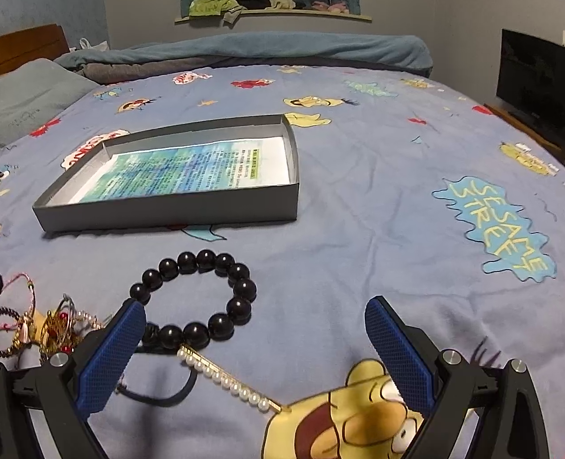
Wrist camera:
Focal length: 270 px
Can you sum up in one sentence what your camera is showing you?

My gripper is open over a bed with a cartoon-print cover, where some jewellery and a shallow open box are laid out.

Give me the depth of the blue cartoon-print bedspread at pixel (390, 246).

Approx. 207 mm.

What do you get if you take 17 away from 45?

It's 28.

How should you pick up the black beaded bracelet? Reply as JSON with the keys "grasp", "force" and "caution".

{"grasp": "close the fingers across one side of the bead loop", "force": "gentle", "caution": "lift slowly so it doesn't snag on the jewellery beside it or strain the string"}

